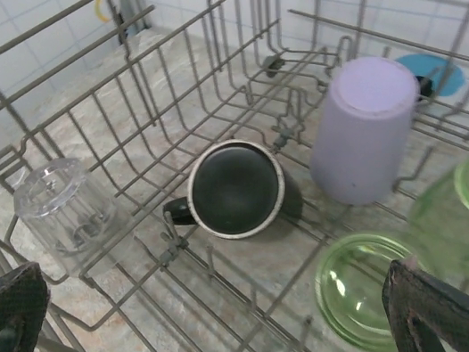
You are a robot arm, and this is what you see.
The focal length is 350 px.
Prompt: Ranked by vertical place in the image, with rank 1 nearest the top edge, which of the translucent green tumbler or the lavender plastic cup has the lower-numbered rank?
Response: the lavender plastic cup

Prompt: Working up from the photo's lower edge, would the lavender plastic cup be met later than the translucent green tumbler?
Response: yes

